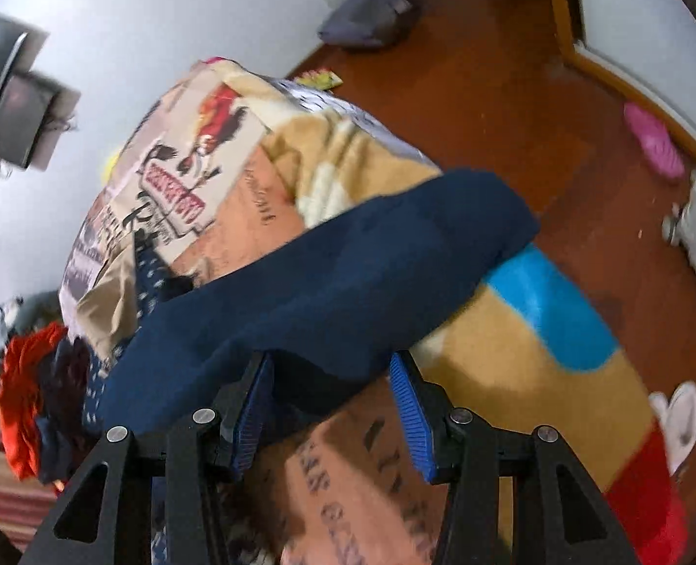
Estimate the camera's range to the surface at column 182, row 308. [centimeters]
I'd say 15.3 cm.
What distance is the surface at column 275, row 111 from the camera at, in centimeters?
Around 35.5 cm.
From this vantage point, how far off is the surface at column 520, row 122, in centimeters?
Roughly 64.3 cm from the viewpoint.
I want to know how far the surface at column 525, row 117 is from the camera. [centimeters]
63.9 cm or so.
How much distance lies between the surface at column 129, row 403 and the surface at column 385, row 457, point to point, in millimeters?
I get 148 mm.
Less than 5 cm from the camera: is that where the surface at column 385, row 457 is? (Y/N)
N
